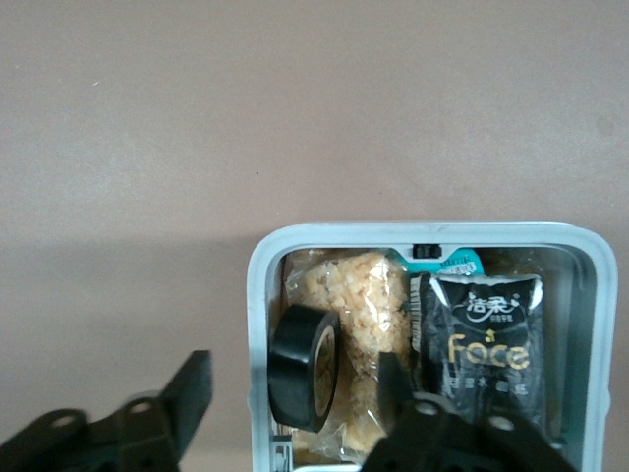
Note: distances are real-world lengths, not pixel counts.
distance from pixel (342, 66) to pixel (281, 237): 6.3 inches.
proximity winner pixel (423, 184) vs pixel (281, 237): Pixel (281, 237).
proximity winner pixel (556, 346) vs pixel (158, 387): Pixel (556, 346).
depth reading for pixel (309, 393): 6.1 inches.
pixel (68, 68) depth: 10.5 inches.
